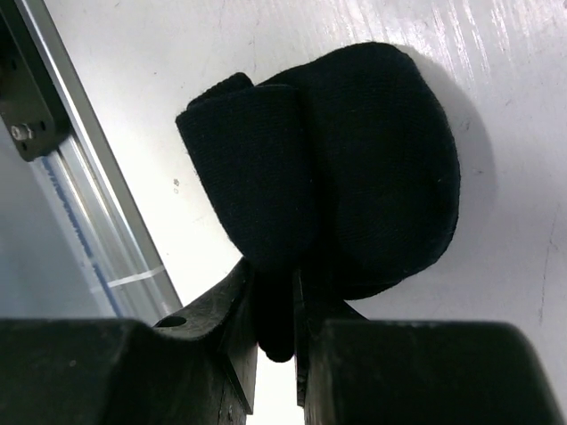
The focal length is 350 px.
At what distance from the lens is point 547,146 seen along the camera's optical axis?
0.306 ft

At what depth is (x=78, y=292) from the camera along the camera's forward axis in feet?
1.004

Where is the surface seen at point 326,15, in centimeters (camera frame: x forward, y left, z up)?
(11.5, -1.4, 6.5)

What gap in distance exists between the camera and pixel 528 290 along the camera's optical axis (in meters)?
0.108

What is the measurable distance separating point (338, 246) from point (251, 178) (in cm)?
3.7

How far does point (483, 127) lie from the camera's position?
101 millimetres

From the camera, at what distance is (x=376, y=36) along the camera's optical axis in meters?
0.109

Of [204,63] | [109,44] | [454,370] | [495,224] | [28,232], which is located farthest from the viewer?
[28,232]

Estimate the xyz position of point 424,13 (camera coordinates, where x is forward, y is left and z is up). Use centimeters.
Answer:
(9.9, -4.1, 5.7)

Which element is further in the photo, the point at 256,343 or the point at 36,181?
the point at 36,181

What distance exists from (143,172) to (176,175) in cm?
2.9

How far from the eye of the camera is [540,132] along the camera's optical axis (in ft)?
0.306

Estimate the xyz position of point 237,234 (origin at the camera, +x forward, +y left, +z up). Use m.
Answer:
(0.116, 0.015, -0.007)

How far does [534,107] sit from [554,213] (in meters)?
0.031

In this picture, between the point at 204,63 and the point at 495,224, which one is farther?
the point at 204,63

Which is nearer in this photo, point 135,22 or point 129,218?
point 135,22

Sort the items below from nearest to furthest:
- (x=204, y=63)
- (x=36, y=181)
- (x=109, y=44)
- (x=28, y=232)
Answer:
(x=204, y=63), (x=109, y=44), (x=36, y=181), (x=28, y=232)

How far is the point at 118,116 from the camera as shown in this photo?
0.646 feet

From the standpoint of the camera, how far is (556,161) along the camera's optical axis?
0.093 m

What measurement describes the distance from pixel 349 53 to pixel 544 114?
0.057 meters

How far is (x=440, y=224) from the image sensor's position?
10.7cm

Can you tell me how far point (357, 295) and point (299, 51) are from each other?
9.3 centimetres

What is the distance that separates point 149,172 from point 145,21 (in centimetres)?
7.6
